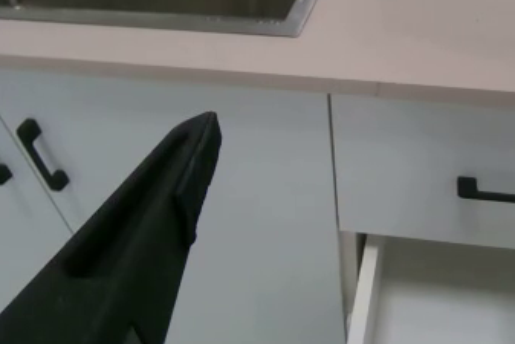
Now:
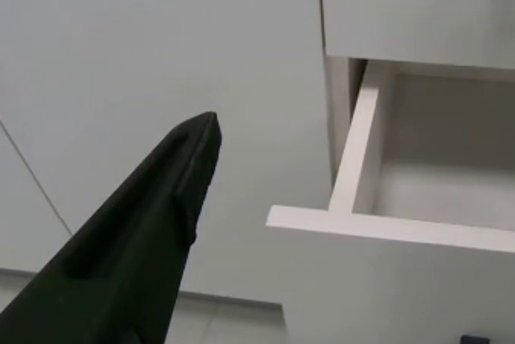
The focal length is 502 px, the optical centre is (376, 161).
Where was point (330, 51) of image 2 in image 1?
[343, 228]
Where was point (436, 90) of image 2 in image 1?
hidden
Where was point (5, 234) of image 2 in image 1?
hidden
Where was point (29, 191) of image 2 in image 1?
hidden
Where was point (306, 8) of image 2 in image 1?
[326, 206]
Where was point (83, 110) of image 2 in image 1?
hidden
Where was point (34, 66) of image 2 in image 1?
hidden
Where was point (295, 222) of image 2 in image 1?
out of view
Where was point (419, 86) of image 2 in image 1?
hidden
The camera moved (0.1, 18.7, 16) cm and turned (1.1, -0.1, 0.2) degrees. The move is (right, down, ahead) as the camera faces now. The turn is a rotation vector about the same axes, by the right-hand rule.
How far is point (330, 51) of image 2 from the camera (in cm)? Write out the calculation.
Same point in image 1: (343, 228)
Lens distortion: small
Corrected for the turn = (343, 228) rotated by (-1.1, 0.1, -0.2) degrees = (344, 238)
Shift in y = 238 - 51 = 187 px
Pixels from centre = 238 - 161 = 77 px
Depth = (focal length * move down - pixels from centre * move ahead) / shift = (502 * 18.7 - 77 * 16) / 187 = (9387.4 - 1232) / 187 = 8155.4 / 187 = 43.6 cm
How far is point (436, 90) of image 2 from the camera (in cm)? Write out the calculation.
Same point in image 1: hidden, so can't triangulate
Depth by eye: about 65.4 cm
